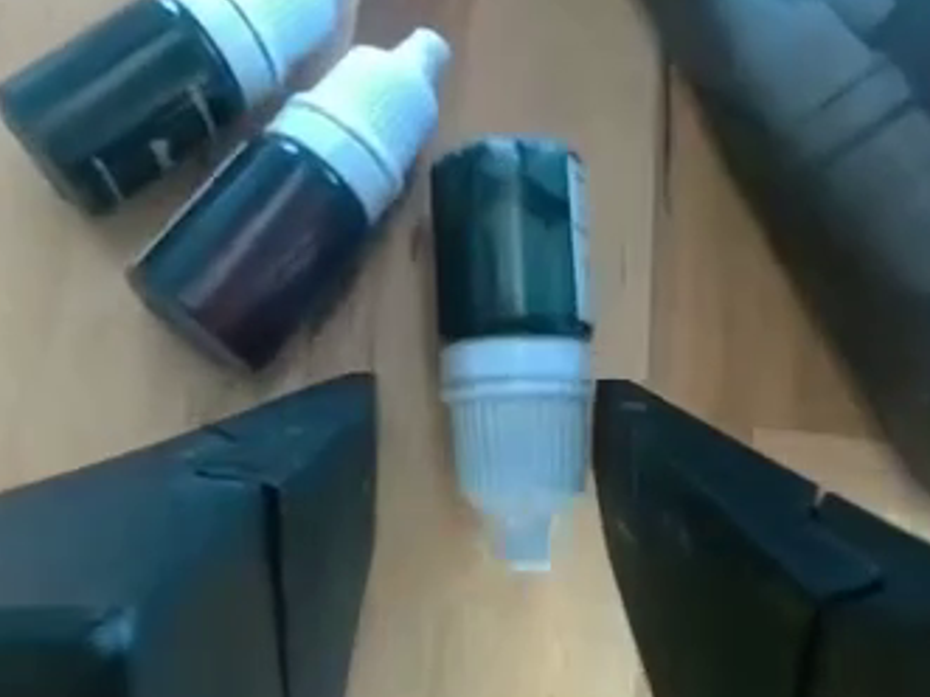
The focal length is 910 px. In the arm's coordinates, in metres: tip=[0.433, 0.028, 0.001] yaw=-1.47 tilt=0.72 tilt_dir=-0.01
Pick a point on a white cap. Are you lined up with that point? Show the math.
White cap: pixel (358, 119)
Where the gripper would land if lowered straight down: (497, 408)
Error right in the picture ~ -0.018 m
Error up in the picture ~ 0.031 m
Picture right, in the arm's axes = (cos(yaw), sin(yaw)) = (cos(-1.47), sin(-1.47)) = (0.101, -0.995)
Picture up, in the arm's axes = (-sin(yaw), cos(yaw)) = (0.995, 0.101)
Move = error right * picture right + error up * picture up = -0.018 * (0.101, -0.995) + 0.031 * (0.995, 0.101) = (0.029, 0.021) m
Target = tip + move = (0.433, 0.028) + (0.029, 0.021) = (0.462, 0.049) m
Distance to move = sqrt(0.029**2 + 0.021**2) = 0.036 m
Lined up (within 0.02 m)? 0.036 >= 0.02, so no
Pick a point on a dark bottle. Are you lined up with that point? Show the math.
Dark bottle: pixel (122, 102)
Where the gripper would land if lowered straight down: (497, 408)
Error right in the picture ~ -0.045 m
Error up in the picture ~ 0.032 m
Picture right, in the arm's axes = (cos(yaw), sin(yaw)) = (cos(-1.47), sin(-1.47)) = (0.101, -0.995)
Picture up, in the arm's axes = (-sin(yaw), cos(yaw)) = (0.995, 0.101)
Move = error right * picture right + error up * picture up = -0.045 * (0.101, -0.995) + 0.032 * (0.995, 0.101) = (0.027, 0.048) m
Target = tip + move = (0.433, 0.028) + (0.027, 0.048) = (0.460, 0.076) m
Distance to move = sqrt(0.027**2 + 0.048**2) = 0.055 m
Lined up (within 0.02 m)? 0.055 >= 0.02, so no
